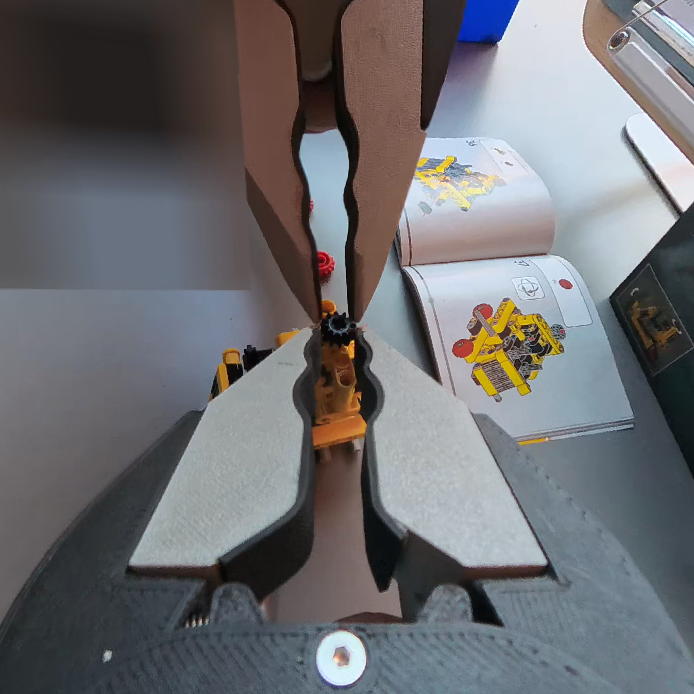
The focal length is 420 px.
(1) Estimate depth: the open instruction booklet at [529, 350].
Solution: 22.9 cm
(2) Need depth of the black gear at [335, 325] from the camera.
Solution: 15.1 cm
(3) Distance of the point at [574, 389] from the lens?
Solution: 22.4 cm
(4) What's the range from the camera to the point at [160, 643]?
Solution: 4.8 cm
(5) The point at [147, 462] is how far from the camera?
Solution: 8.0 cm
(6) Which of the two, the point at [293, 75] or the point at [394, 450], is further from the camera?
Solution: the point at [293, 75]
(7) How far is the open instruction booklet at [529, 350] away from the black gear at [335, 325]?
Solution: 13.1 cm
(8) The point at [344, 23] and the point at [423, 364]: which of them is farther from the lens?
Solution: the point at [423, 364]
